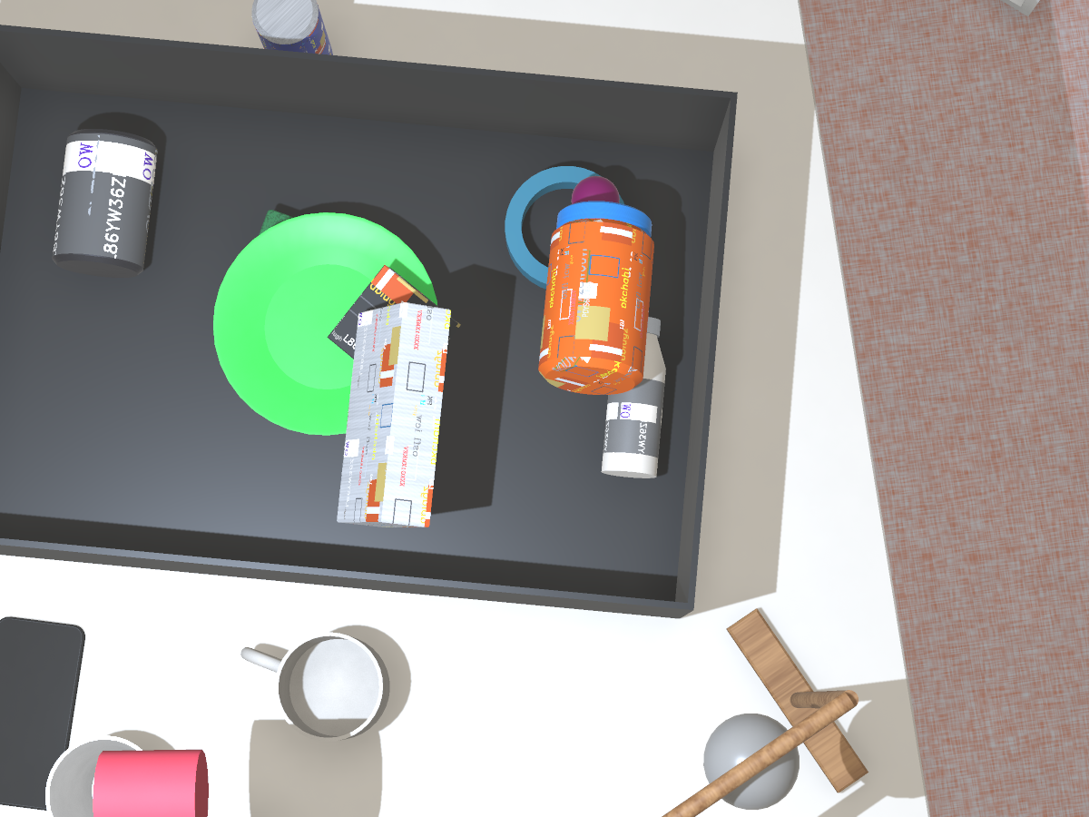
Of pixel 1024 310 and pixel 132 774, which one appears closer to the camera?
pixel 132 774

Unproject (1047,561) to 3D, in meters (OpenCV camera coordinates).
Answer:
(0.588, 0.179, 2.580)

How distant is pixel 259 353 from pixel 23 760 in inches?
15.05

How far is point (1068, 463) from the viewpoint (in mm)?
2596

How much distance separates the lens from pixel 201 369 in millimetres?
1843

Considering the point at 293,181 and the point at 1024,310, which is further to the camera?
the point at 1024,310

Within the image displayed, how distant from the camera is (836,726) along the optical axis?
1.797 m

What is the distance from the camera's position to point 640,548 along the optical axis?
182.4 cm

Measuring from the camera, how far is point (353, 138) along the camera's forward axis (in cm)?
186.9

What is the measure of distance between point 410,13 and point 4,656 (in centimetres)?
63.8

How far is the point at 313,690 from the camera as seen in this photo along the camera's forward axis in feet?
5.928

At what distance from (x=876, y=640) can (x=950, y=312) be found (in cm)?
88.3

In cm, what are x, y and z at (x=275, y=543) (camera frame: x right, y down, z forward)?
(-22.2, 11.1, 182.4)

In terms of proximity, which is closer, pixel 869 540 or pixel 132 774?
pixel 132 774

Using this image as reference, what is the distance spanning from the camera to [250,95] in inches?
72.05

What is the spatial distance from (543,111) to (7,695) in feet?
2.120

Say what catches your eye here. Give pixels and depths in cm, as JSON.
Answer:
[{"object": "can", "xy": [104, 203], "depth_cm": 178.7}, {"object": "plate", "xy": [299, 314], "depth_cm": 181.3}]

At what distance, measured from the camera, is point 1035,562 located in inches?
101.58
